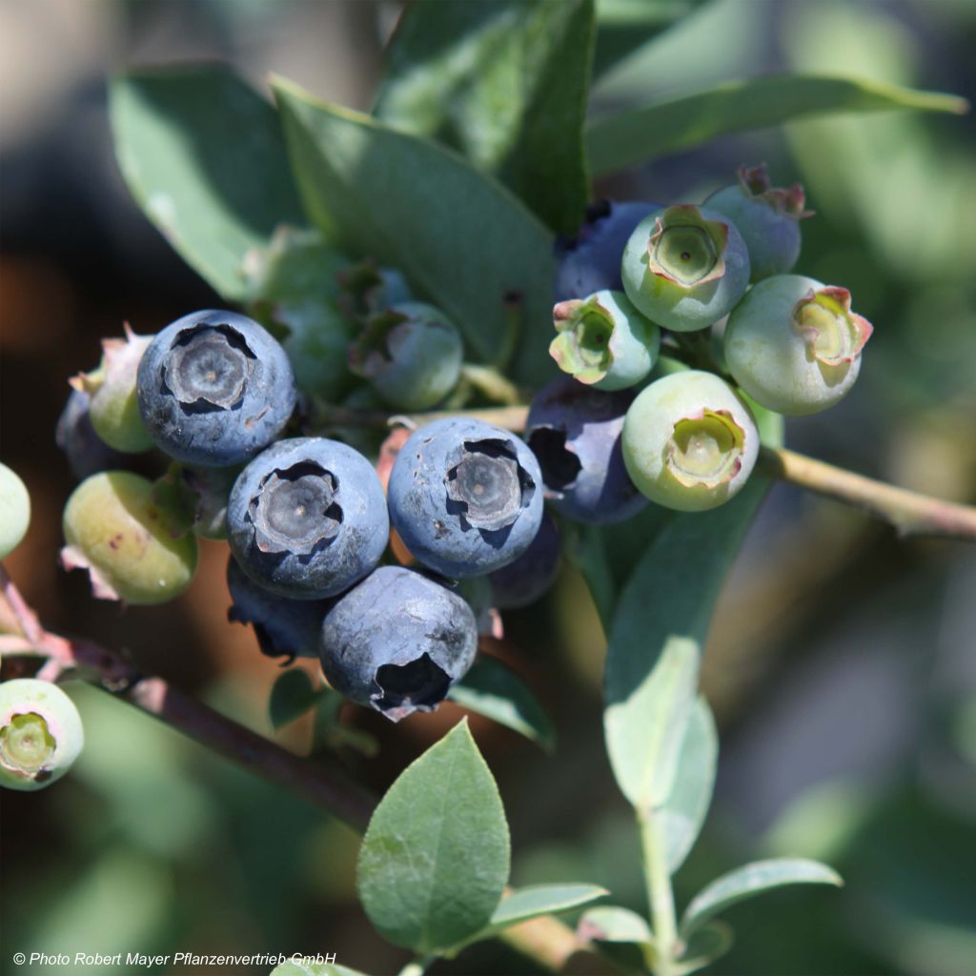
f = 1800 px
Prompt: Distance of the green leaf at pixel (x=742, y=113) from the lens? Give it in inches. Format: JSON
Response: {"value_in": 9}

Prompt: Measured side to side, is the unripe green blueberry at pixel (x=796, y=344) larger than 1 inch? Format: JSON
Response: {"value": false}

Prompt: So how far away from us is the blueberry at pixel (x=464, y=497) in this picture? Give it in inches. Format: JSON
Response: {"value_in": 7}

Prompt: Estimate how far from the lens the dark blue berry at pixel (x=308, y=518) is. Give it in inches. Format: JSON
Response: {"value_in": 7}

